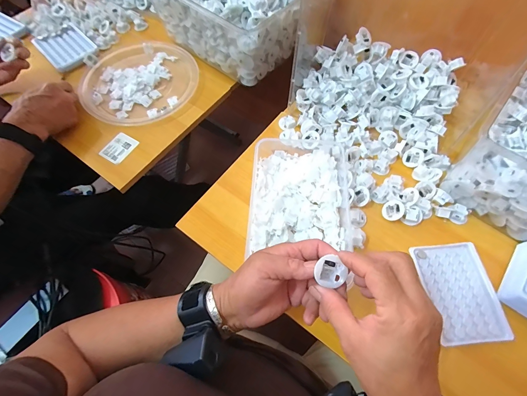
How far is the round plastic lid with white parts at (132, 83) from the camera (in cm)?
57.7
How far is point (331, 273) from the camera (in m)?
0.258
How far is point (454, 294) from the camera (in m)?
0.372
